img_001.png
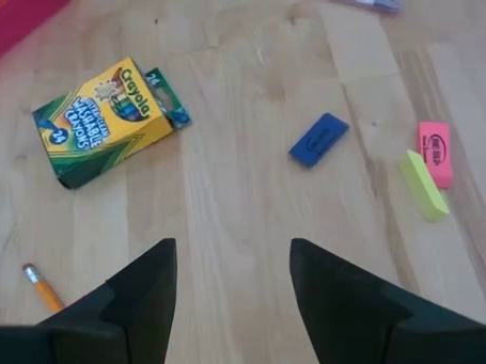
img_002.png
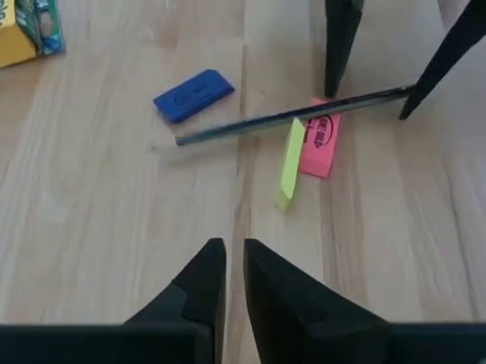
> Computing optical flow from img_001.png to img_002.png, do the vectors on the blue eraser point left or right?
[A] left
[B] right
A
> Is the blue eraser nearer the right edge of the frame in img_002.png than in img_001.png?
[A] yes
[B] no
B
